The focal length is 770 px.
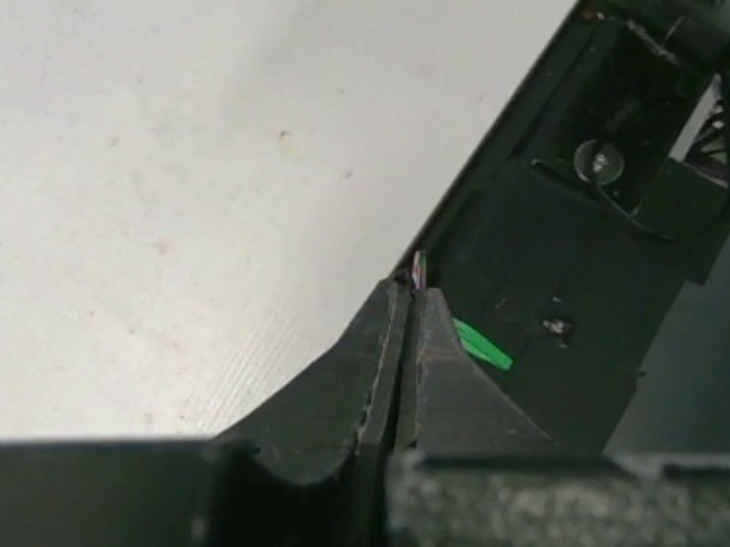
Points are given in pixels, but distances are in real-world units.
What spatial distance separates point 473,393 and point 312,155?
40.4cm

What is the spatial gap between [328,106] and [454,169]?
90mm

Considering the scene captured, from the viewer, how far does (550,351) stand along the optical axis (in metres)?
0.447

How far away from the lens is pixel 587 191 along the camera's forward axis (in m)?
0.465

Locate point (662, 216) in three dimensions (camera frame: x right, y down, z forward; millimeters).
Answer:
(182, -34, 456)

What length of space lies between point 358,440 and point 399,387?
0.017 meters

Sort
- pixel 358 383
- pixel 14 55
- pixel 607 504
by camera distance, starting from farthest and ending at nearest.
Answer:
pixel 14 55
pixel 358 383
pixel 607 504

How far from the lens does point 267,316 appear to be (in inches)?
18.25

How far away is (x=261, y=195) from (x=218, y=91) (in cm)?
7.7

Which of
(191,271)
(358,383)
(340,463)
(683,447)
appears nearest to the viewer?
(340,463)

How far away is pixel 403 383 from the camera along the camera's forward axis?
3.82 inches

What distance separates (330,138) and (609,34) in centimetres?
19.6

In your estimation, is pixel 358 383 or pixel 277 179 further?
pixel 277 179

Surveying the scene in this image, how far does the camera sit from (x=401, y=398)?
3.63 inches

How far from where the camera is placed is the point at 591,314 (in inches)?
17.70

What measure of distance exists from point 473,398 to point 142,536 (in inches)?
2.43

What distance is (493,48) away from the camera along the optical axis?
49.5 cm

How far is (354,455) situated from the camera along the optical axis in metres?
0.075

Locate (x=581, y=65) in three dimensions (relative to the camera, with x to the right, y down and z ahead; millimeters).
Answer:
(142, -136, 486)

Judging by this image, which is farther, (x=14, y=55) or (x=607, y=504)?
(x=14, y=55)

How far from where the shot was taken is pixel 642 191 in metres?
0.456

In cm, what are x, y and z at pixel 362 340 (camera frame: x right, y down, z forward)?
(0.0, 1.0, 11.4)
